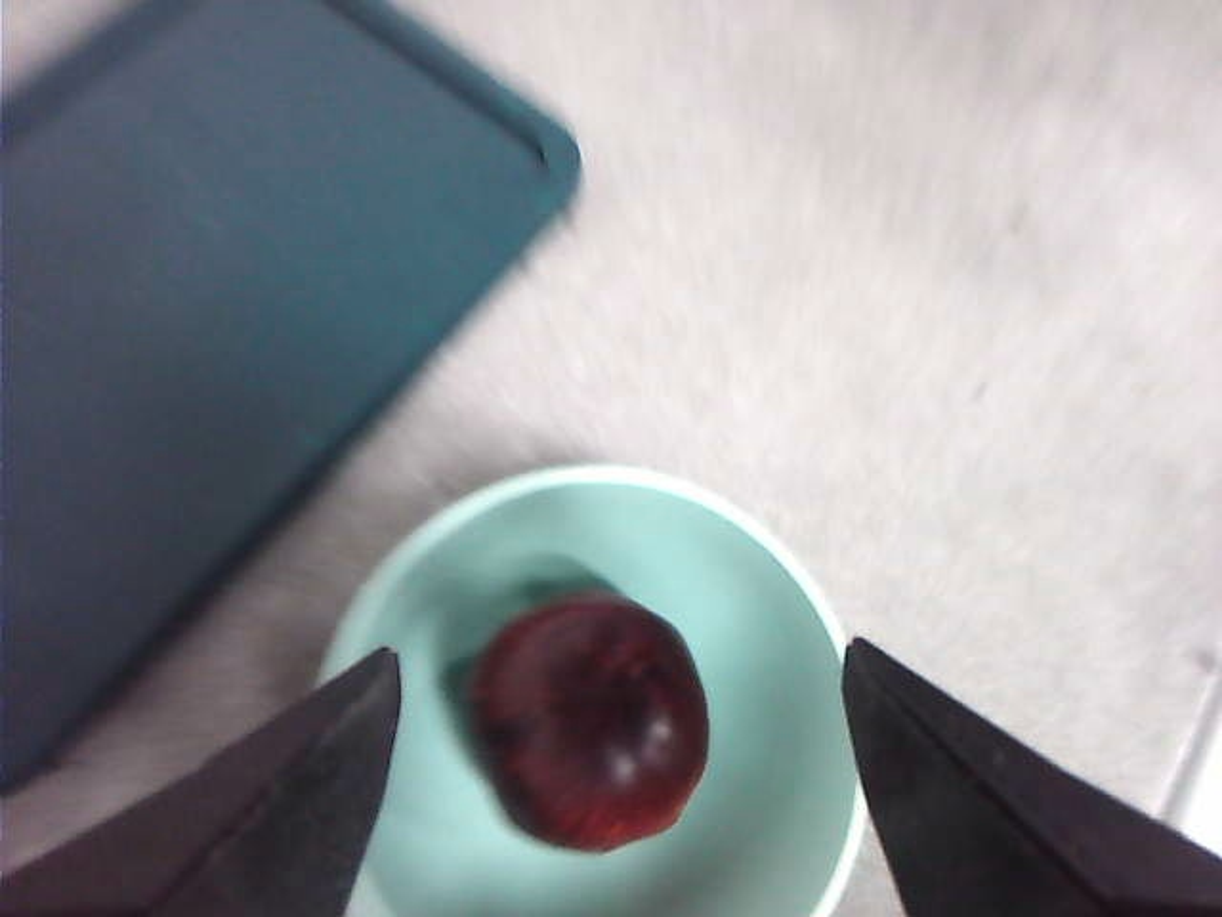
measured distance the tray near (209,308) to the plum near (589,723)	18 centimeters
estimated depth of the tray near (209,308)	27 centimeters
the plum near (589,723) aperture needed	5 centimeters
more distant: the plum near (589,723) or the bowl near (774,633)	the bowl
